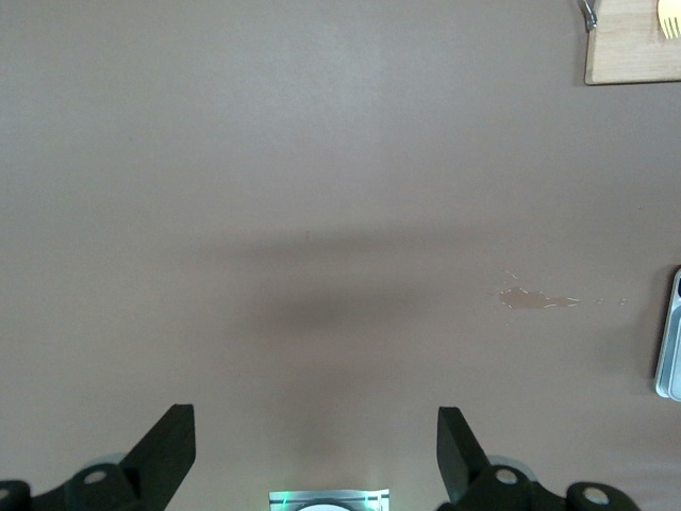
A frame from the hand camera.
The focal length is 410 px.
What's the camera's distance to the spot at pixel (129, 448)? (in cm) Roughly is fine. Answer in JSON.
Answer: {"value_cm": 65}
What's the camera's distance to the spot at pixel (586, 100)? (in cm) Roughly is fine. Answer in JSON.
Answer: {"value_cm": 51}
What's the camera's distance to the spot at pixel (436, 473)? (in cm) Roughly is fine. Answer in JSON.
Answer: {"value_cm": 66}
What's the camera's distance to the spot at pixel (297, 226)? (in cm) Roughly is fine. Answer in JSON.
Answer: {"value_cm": 55}
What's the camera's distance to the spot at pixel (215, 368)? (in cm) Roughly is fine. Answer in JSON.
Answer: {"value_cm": 61}
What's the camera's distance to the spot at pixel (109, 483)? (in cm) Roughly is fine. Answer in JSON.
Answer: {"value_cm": 10}
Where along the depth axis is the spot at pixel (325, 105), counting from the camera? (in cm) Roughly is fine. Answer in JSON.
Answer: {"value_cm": 51}
